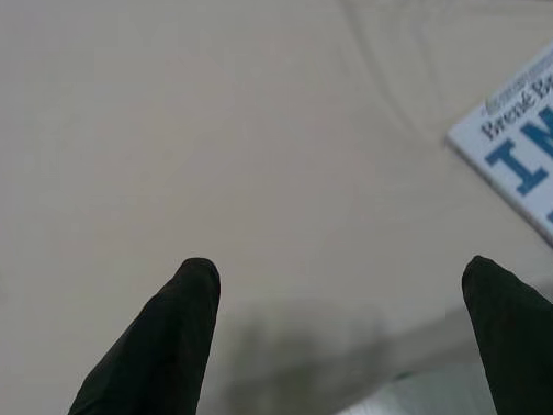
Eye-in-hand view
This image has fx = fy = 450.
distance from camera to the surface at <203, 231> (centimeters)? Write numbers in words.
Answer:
Thirty-three centimetres
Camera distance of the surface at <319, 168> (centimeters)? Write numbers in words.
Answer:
Thirty-four centimetres
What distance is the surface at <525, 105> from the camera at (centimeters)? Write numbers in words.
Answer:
Thirty-two centimetres
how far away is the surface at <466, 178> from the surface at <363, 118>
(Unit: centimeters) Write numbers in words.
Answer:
Nine centimetres
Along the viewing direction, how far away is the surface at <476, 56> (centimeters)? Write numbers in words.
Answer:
Thirty-seven centimetres
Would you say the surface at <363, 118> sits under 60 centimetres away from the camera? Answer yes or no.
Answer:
Yes
